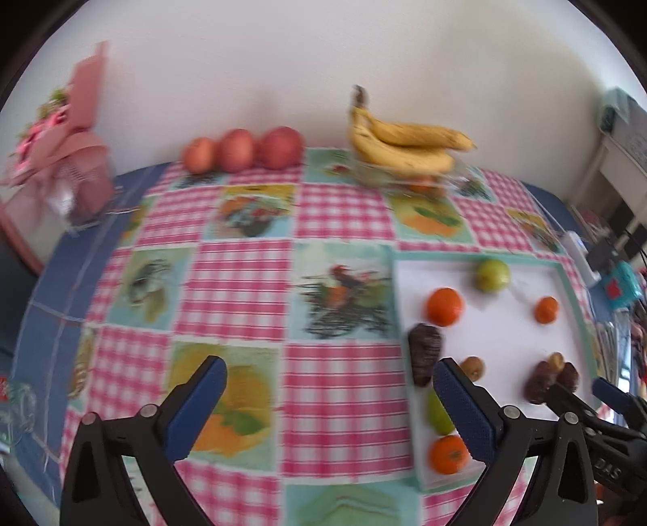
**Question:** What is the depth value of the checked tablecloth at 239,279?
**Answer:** 25.9 centimeters

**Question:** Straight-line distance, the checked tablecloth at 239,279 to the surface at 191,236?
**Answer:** 10.6 centimeters

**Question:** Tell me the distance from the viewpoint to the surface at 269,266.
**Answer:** 26.8 centimeters

